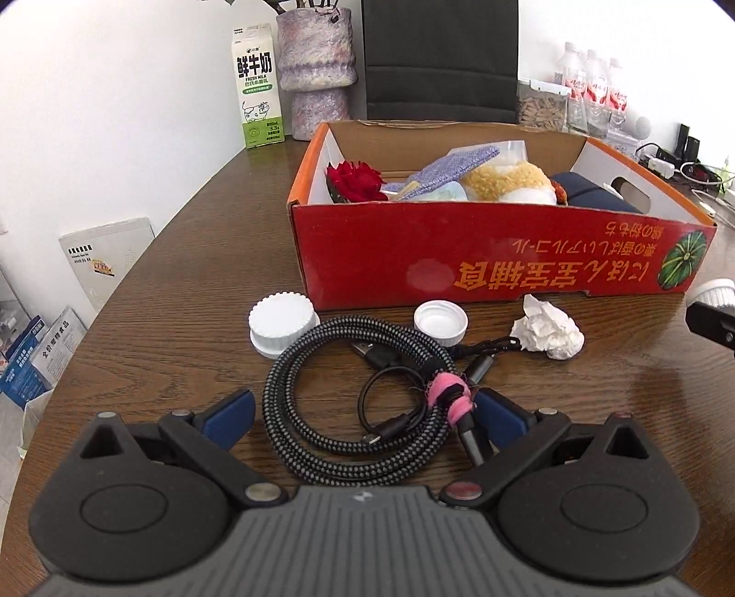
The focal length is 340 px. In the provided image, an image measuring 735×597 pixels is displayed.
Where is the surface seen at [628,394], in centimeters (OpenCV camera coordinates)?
(15.1, 5.0, 14.9)

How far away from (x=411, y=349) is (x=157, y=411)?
0.467ft

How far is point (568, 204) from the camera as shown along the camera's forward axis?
9.44 inches

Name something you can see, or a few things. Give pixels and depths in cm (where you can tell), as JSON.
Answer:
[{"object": "coiled braided cable", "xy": [348, 399]}, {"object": "milk carton", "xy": [257, 87], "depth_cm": 48.3}, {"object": "crumpled tissue", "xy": [549, 332], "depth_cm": 16.6}, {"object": "red cardboard box", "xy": [459, 256], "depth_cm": 18.1}]

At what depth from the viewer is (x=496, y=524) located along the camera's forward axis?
0.049 meters

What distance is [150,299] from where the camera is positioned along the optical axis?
235 mm

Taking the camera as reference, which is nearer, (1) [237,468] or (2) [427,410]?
(1) [237,468]

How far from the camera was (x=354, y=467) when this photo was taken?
0.125 m

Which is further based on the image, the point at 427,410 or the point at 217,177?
the point at 217,177

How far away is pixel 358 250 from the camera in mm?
177

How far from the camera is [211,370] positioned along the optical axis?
181mm

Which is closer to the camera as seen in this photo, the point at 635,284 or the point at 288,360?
the point at 288,360

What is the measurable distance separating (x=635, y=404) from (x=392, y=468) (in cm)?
14.3

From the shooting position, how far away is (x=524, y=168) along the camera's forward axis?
233 mm

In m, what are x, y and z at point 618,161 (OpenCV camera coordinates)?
(0.284, -0.163, 0.281)

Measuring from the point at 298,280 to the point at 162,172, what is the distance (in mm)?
685

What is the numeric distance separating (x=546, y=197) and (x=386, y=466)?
8.32 inches

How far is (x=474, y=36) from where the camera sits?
402 mm
